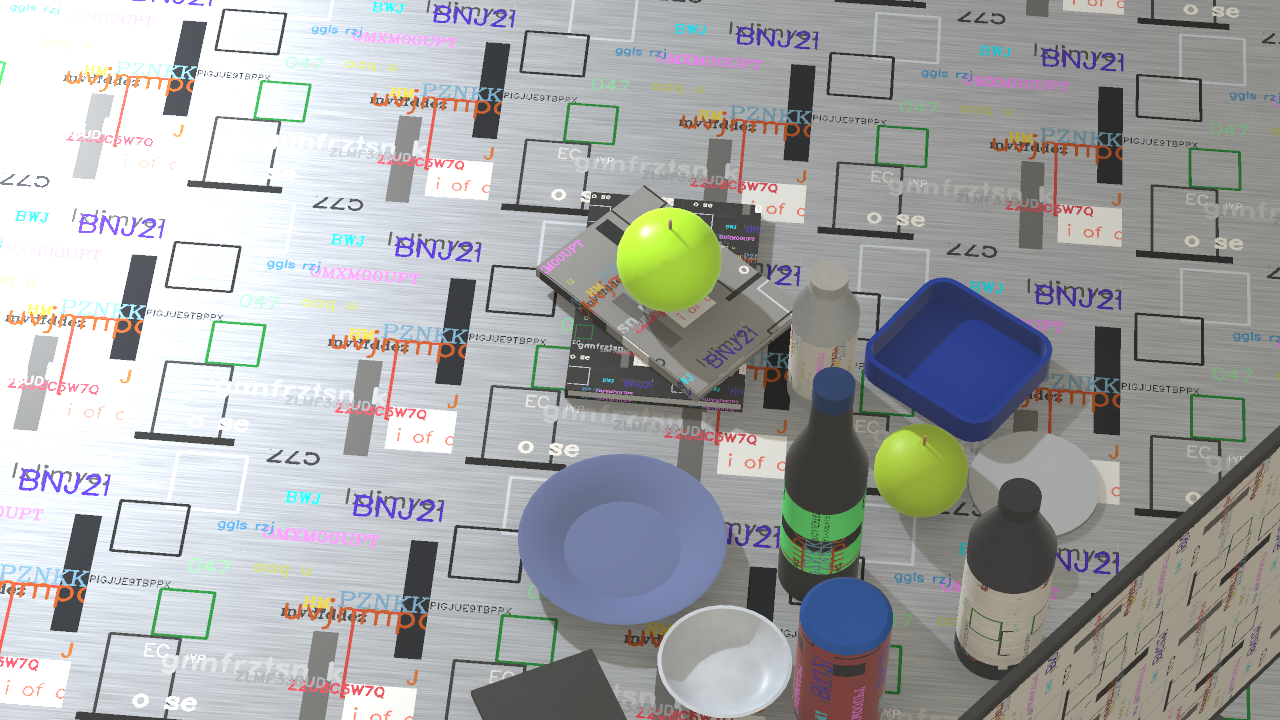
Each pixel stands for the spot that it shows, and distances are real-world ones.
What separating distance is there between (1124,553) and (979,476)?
0.126 m

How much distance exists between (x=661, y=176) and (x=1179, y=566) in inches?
31.43

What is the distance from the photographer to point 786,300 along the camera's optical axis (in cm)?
295.8

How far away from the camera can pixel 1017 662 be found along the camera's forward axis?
2.754 meters

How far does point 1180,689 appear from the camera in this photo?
8.370ft

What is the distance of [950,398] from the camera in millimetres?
2925

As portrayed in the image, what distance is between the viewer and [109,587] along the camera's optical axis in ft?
9.217

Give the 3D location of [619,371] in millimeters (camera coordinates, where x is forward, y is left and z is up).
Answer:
(2927, 16, -9)

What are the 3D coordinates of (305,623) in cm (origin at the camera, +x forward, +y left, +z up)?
(279.2, 24.7, -19.5)

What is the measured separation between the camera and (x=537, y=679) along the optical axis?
108.54 inches

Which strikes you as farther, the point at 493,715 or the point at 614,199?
the point at 614,199

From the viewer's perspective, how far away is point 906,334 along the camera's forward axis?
2963mm

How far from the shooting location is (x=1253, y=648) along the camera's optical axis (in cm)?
262.7

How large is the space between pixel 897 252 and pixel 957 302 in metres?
0.071

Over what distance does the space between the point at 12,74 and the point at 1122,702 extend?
45.50 inches

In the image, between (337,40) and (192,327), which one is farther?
(337,40)

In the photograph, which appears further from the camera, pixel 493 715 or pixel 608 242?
pixel 608 242
